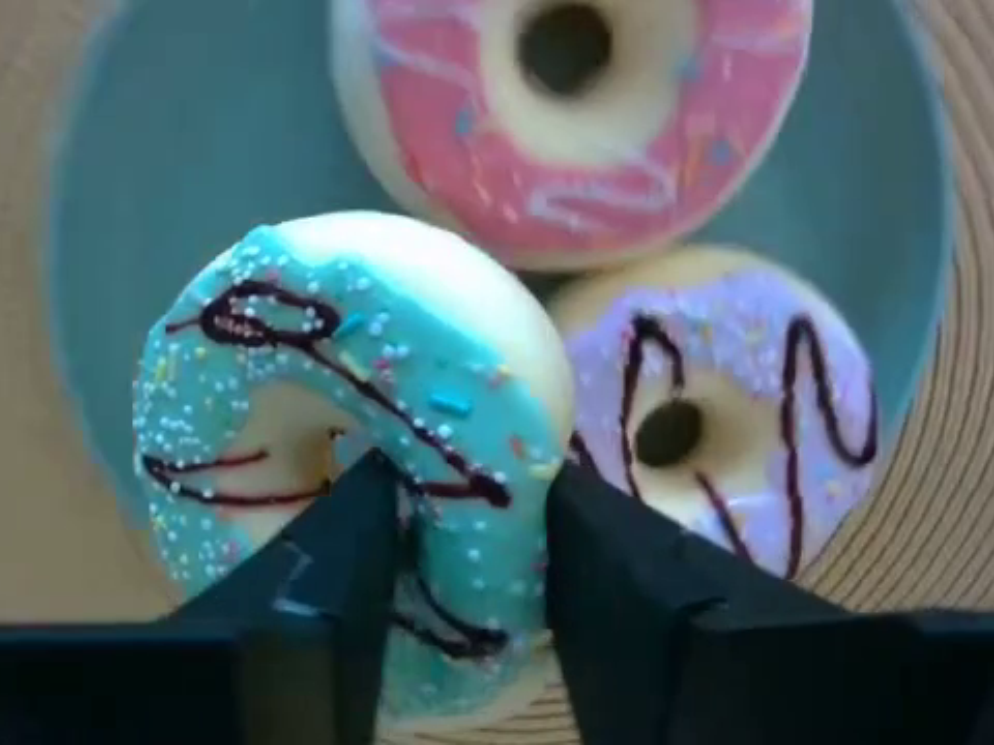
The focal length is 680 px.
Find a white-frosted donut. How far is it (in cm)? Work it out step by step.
Location: (715, 404)
Edge pixels: (557, 293), (875, 480)
Size in the image = √((875 - 557)² + (480 - 293)²) = 369 px
Actual size ≈ 7.8 cm
Depth = focal length · actual size / size in the image = 680 · 7.8 / 369 = 14.4 cm
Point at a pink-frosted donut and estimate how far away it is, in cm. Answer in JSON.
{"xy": [570, 104], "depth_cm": 12.2}
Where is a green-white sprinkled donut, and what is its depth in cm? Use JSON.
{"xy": [355, 394], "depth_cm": 9.4}
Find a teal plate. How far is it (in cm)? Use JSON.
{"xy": [127, 207], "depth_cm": 14.6}
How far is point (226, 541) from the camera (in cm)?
10.9
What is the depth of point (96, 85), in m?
0.14
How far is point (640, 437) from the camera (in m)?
0.15
